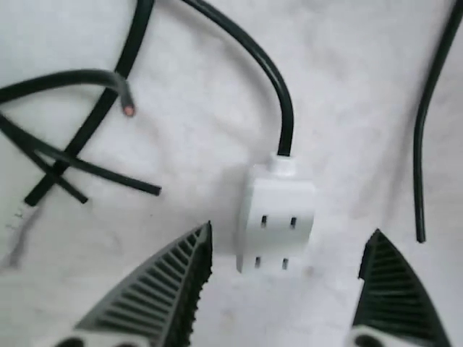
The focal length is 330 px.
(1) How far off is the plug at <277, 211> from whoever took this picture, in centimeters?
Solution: 13.9
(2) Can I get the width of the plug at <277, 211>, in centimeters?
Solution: 3.2
